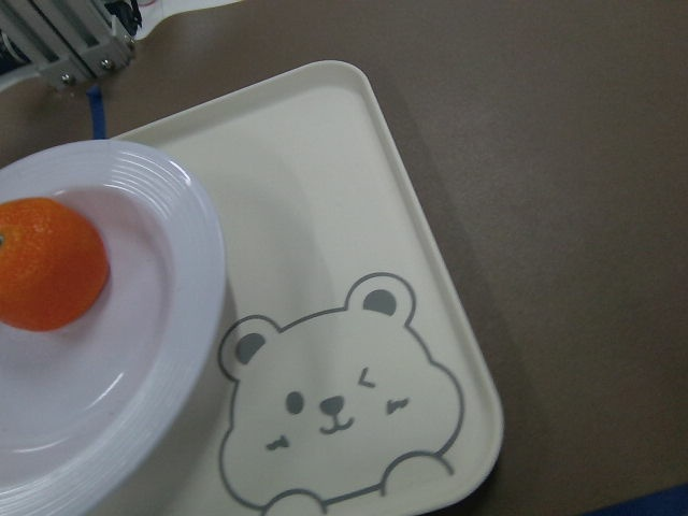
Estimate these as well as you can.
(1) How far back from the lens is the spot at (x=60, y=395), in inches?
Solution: approximately 10 in
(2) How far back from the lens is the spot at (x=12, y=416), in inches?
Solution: approximately 11 in
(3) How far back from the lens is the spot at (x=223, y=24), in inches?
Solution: approximately 15 in
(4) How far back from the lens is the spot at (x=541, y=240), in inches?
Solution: approximately 10 in
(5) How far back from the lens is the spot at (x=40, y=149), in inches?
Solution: approximately 14 in
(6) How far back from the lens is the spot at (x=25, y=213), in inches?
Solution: approximately 10 in
